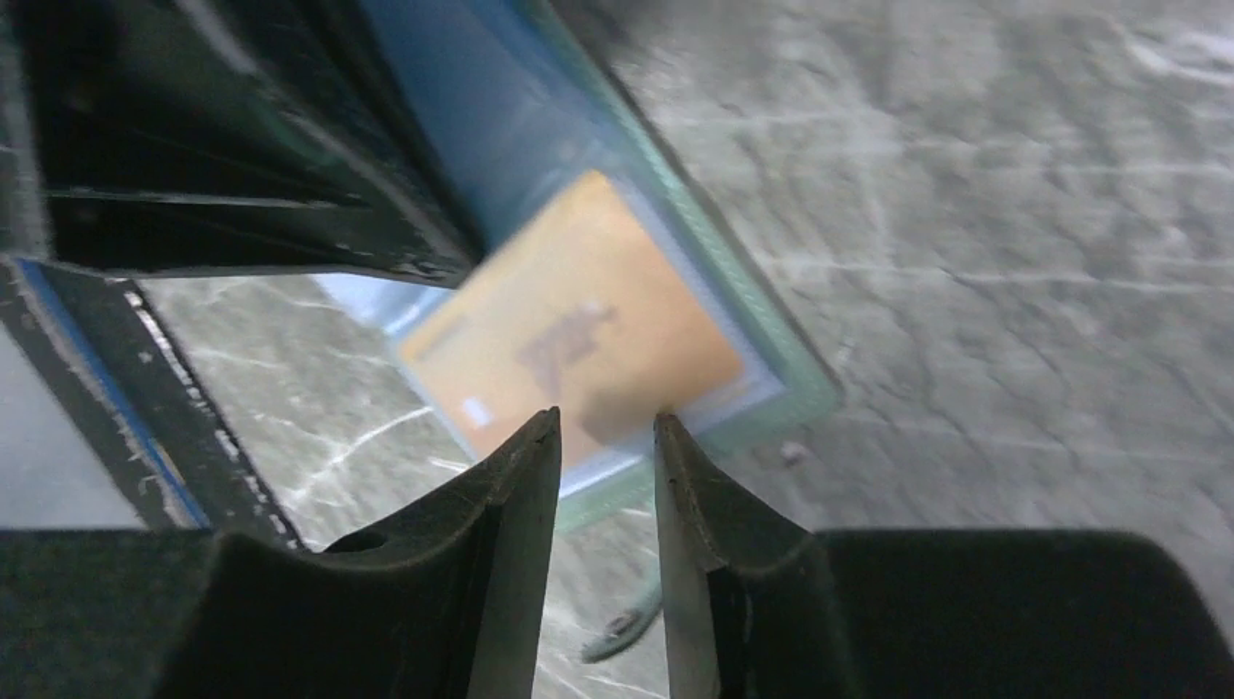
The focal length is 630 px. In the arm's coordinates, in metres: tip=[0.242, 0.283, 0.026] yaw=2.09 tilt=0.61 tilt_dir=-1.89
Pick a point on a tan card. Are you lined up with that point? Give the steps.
Tan card: at (576, 328)
Going straight down, the gripper lands at: (630, 397)
Offset right in the image ~ -0.014 m
Offset up in the image ~ 0.017 m
Image right, in the arm's axes = (cos(yaw), sin(yaw)) = (cos(2.09), sin(2.09)) = (-0.496, 0.868)
Image up, in the arm's axes = (-sin(yaw), cos(yaw)) = (-0.868, -0.496)
Move = offset right * image right + offset up * image up = -0.014 * (-0.496, 0.868) + 0.017 * (-0.868, -0.496) = (-0.008, -0.021) m
Target = tip + move = (0.242, 0.283) + (-0.008, -0.021) = (0.234, 0.262) m
Length of the move = sqrt((-0.008)**2 + (-0.021)**2) = 0.022 m
Lined up (within 0.02 m)? 0.022 >= 0.02, so no
